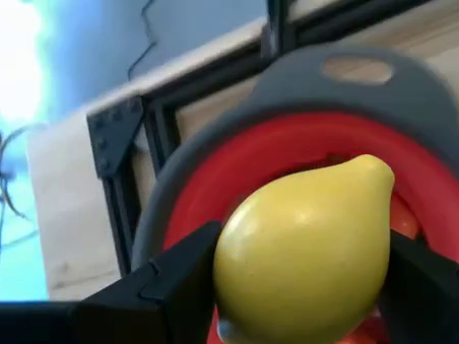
| the red bowl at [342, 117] offset from gripper (L/R) | 0.031 meters to the right |
| fingertip distance (the yellow lemon) | 0.035 meters |
| TCP approach offset of the red bowl | 0.075 meters |
